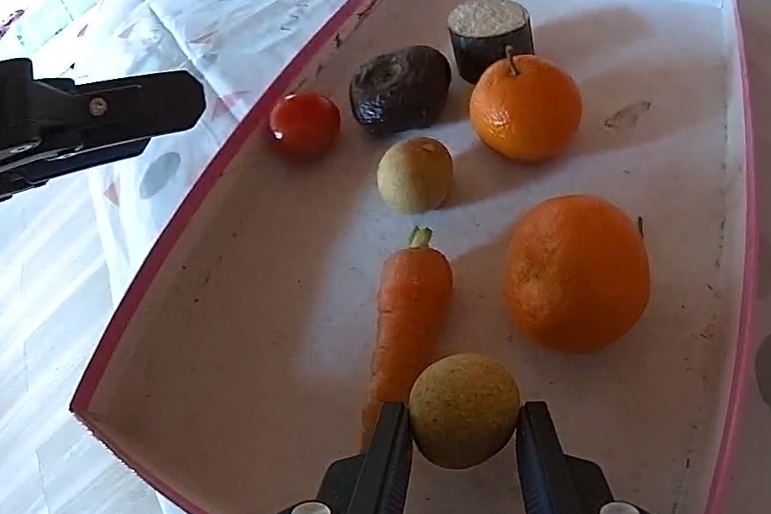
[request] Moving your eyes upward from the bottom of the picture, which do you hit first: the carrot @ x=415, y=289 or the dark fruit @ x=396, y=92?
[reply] The carrot
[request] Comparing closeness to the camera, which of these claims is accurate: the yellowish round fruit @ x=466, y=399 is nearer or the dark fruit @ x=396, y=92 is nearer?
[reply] The yellowish round fruit is nearer
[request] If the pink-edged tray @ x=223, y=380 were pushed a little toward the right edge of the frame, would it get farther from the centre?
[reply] No
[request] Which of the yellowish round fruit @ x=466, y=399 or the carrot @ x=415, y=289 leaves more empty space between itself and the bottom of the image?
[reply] The carrot
